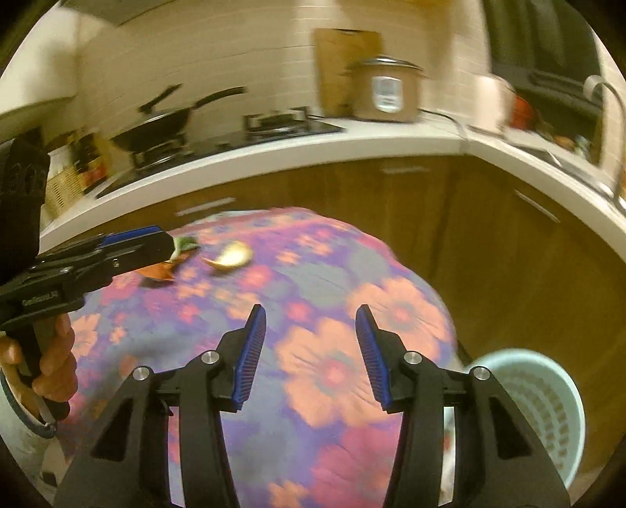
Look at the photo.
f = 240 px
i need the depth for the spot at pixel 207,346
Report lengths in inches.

9.2

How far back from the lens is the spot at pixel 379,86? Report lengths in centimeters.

61.5

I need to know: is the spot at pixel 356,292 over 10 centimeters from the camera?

Yes.

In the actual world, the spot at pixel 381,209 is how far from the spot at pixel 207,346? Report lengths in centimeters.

54.1

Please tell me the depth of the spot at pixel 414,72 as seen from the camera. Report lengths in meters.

0.586

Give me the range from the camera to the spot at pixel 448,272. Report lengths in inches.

32.4

